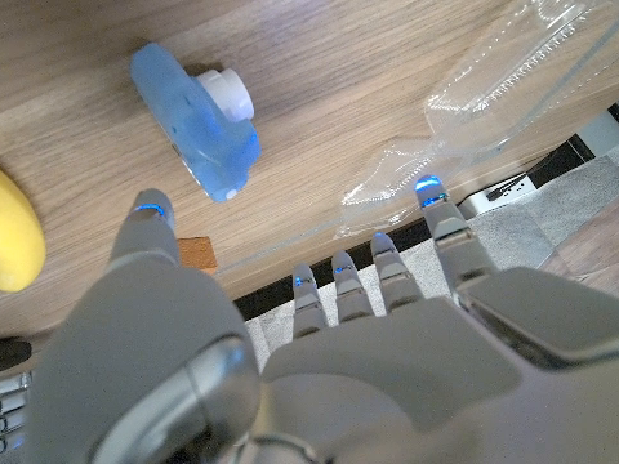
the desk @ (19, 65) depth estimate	12.0 centimetres.
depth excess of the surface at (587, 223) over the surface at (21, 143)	53.1 centimetres.
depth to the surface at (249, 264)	50.1 centimetres.
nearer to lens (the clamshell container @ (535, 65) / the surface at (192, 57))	The surface at (192, 57).
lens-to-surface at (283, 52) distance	17.7 centimetres.
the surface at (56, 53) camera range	12.3 centimetres.
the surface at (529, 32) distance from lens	26.7 centimetres.
